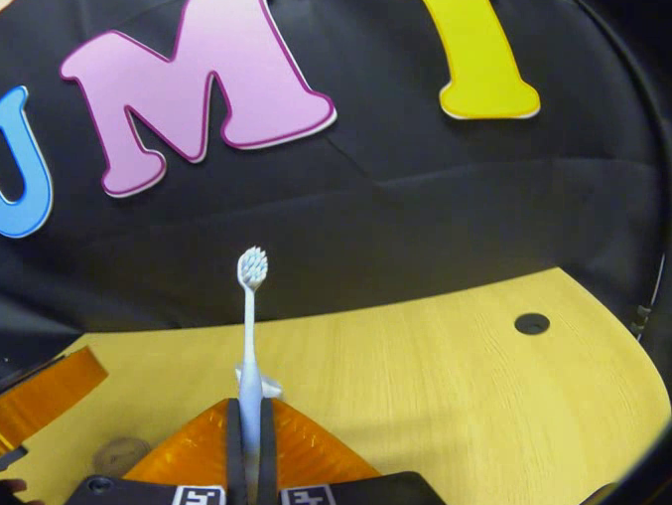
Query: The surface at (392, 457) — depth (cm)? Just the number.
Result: 25.2
